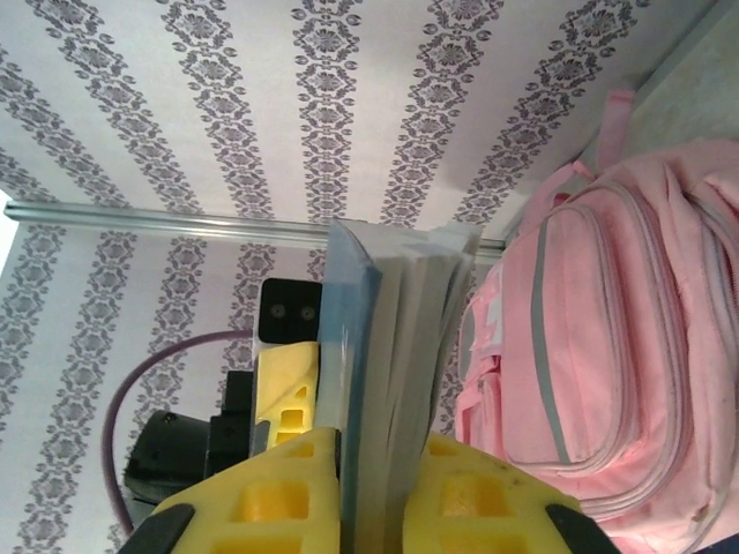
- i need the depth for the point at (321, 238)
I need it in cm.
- 89.3 cm
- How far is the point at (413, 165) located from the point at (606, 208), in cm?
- 36.7 cm
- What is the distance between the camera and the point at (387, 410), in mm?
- 64 mm
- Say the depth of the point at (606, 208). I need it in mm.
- 364 mm
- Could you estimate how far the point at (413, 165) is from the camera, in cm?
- 68.9 cm
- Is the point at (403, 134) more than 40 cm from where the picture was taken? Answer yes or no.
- yes
